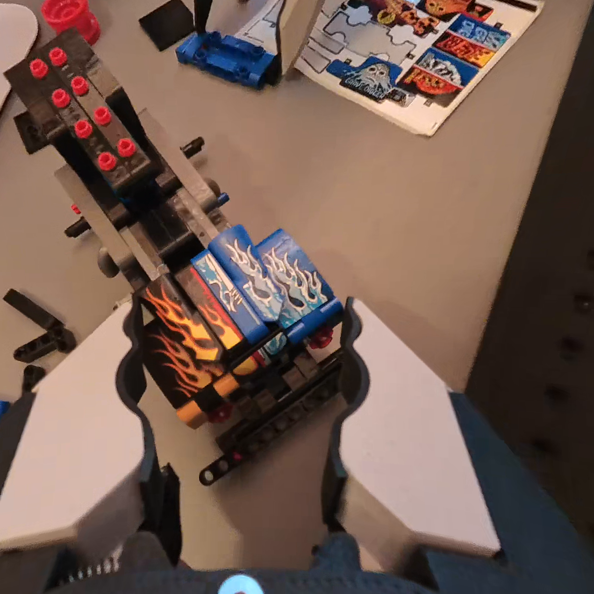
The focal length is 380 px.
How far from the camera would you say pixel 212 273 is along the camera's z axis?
0.130 metres

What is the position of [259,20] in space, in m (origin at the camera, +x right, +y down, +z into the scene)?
(-0.029, -0.176, 0.266)

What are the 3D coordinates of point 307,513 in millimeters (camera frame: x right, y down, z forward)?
(3, 98, 160)

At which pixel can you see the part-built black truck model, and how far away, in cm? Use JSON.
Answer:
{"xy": [134, 193], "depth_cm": 13.1}

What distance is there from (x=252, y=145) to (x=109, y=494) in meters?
0.213

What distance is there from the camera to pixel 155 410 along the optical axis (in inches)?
6.92

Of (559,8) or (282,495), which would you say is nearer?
(282,495)

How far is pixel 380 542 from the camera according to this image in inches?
2.50

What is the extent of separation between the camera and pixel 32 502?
5.5cm

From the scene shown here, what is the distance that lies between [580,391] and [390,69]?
19.8 centimetres

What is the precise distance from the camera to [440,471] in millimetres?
72

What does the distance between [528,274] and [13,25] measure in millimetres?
370

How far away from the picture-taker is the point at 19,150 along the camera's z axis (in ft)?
0.771

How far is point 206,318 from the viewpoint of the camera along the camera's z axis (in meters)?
0.126

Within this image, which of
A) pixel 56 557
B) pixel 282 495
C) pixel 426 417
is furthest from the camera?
pixel 282 495

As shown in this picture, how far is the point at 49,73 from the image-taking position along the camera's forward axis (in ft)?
0.439

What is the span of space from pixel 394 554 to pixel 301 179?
195mm

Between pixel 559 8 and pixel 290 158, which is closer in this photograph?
pixel 290 158
